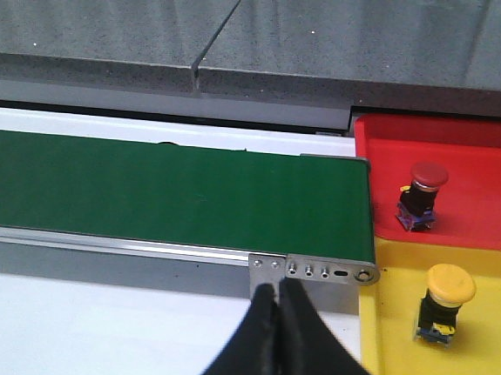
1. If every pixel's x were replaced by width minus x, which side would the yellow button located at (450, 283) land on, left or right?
left
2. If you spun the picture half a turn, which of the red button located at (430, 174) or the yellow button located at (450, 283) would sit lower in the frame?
the red button
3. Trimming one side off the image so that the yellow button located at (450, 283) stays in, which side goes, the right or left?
left
